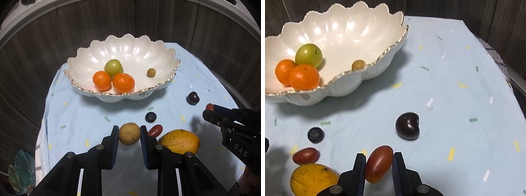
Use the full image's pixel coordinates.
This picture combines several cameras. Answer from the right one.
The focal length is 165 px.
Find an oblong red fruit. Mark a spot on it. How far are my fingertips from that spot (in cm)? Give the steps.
Where the fingertips would meet: at (379, 160), depth ≈ 12.9 cm
Oblong red fruit: at (379, 167), depth ≈ 10.8 cm
Ahead = object depth - fingertip depth = 10.8 - 12.9 = -2.1 cm
Right of the fingertips ≈ 0.0 cm
Down from the fingertips ≈ -0.1 cm
Distance = sqrt(ahead^2 + right^2 + down^2) = sqrt((-2.1)^2 + 0.0^2 + (-0.1)^2) = 2.1 cm
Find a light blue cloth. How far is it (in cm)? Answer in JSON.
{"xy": [456, 96], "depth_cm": 21.1}
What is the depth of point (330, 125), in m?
0.208
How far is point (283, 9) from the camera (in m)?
0.374
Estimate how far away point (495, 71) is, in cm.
22.7
